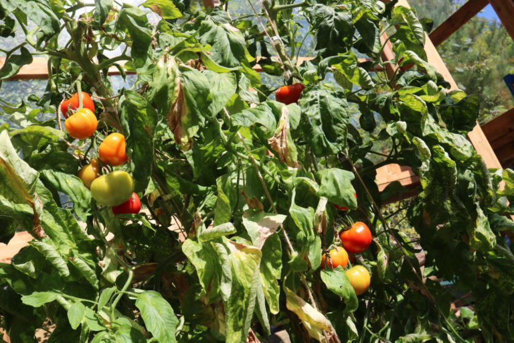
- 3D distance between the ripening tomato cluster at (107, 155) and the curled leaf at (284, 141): 279mm.
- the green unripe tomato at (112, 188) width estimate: 68mm.
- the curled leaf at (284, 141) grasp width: 36mm.
